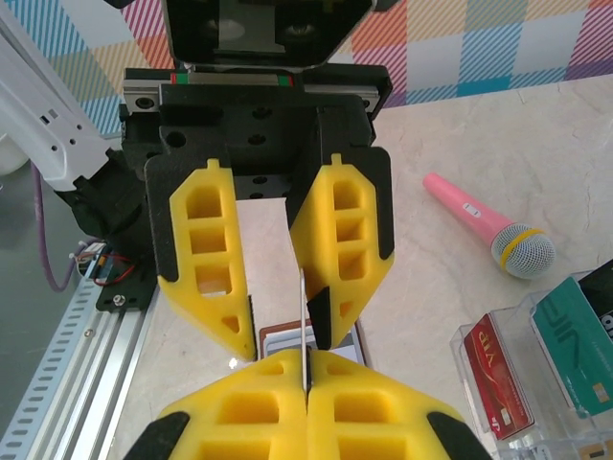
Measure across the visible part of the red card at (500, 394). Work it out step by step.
True span ~ 8.6 cm
Endpoints: (474, 327), (515, 433)
Apparent span = sqrt((515 - 474)**2 + (433 - 327)**2) = 114 px
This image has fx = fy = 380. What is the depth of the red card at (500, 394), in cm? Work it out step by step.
Distance from the camera = focal length * true span / apparent span = 380 * 8.6 / 114 = 28.7 cm
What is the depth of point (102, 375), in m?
0.412
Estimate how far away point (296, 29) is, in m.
0.094
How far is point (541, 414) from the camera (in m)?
0.263
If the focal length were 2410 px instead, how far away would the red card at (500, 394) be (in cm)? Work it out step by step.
Distance from the camera = focal length * true span / apparent span = 2410 * 8.6 / 114 = 181.8 cm
